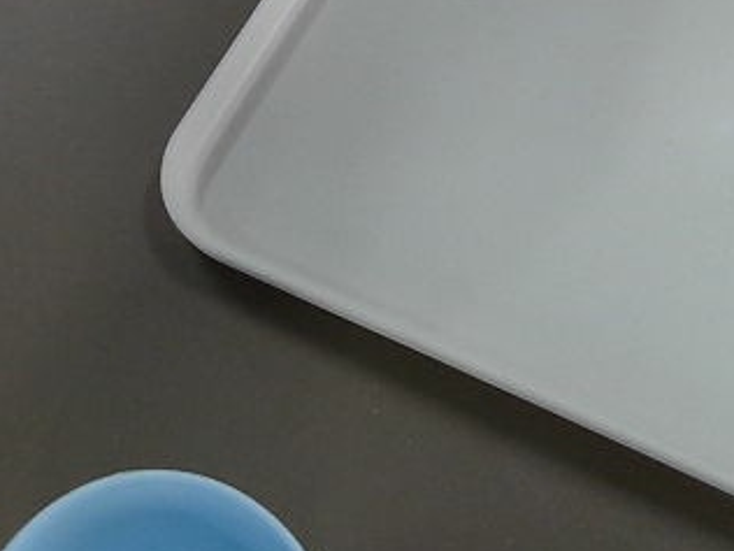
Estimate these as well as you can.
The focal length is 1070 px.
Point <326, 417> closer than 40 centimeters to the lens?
yep
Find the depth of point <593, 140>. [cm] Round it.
approximately 35 centimeters
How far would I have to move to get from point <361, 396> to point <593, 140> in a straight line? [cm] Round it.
approximately 11 centimeters
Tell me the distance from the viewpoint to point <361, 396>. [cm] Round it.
approximately 32 centimeters
